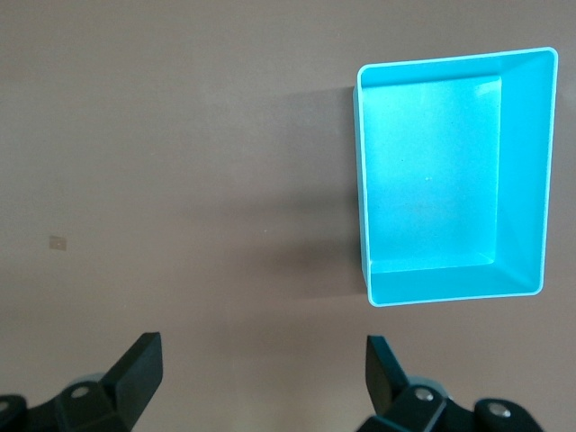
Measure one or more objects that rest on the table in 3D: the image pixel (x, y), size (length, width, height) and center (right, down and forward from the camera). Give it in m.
blue plastic bin: [454, 154]; [0.320, 0.246, 0.097]; [0.218, -0.049, 0.500] m

